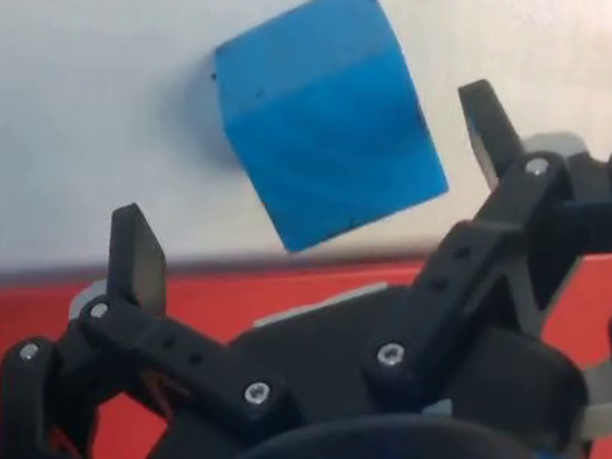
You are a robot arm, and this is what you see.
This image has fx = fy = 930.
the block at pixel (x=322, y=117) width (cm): 4.9
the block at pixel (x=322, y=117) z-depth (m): 0.250
